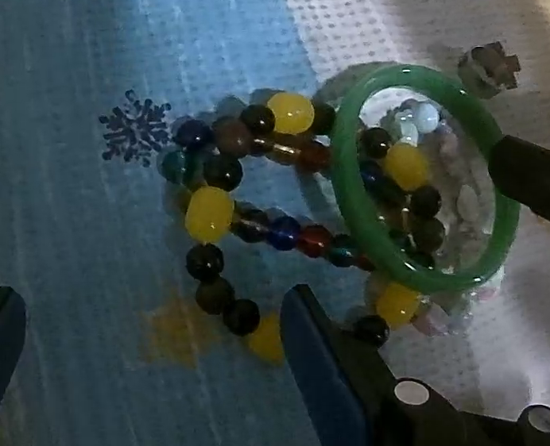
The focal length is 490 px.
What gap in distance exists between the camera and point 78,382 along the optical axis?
11.6cm

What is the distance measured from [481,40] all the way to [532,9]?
0.05 metres

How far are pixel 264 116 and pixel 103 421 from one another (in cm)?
9.3

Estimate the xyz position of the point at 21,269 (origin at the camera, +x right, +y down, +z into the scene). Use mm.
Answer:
(-66, 13, 116)

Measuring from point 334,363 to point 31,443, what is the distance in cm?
8.1

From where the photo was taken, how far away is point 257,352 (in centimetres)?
13.0

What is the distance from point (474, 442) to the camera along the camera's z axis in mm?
79

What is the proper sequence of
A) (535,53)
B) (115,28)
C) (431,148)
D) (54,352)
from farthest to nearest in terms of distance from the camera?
(535,53), (431,148), (115,28), (54,352)

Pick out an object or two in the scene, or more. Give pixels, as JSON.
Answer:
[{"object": "green bangle", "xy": [421, 174]}, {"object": "small silver ring", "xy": [488, 69]}]

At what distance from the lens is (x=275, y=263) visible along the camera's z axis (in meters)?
0.14

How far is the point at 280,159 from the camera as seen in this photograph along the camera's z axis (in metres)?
0.14

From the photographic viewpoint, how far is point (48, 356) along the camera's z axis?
11.4 cm

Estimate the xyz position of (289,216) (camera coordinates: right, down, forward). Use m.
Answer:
(0.004, -0.002, 0.136)

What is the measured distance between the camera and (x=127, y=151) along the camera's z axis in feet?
0.43

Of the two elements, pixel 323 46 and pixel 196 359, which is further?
pixel 323 46

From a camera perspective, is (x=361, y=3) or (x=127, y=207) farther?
(x=361, y=3)

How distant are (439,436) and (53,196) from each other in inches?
4.34

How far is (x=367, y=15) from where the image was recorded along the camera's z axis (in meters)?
0.16
